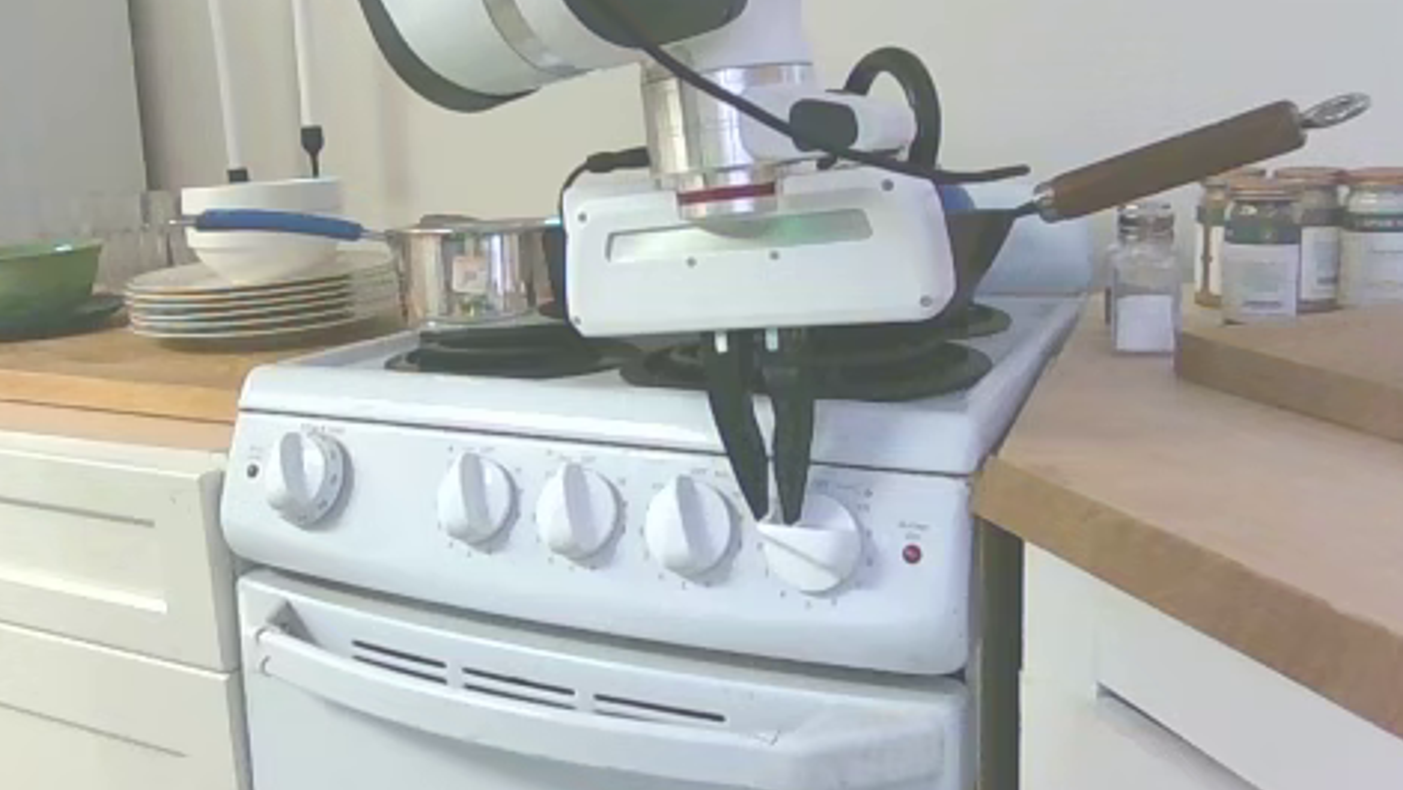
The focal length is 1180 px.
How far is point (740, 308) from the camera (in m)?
0.579
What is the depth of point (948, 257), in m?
0.547
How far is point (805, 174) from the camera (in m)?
0.544
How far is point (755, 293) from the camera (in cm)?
57.4
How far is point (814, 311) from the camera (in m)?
0.561
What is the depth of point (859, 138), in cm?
52.6
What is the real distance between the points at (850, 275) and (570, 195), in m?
0.165
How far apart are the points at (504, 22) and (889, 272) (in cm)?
20.6
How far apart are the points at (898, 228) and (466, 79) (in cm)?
21.1
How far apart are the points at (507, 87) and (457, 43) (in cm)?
3.3
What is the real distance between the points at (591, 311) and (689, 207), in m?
0.085
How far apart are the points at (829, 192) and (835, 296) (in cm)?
4.9
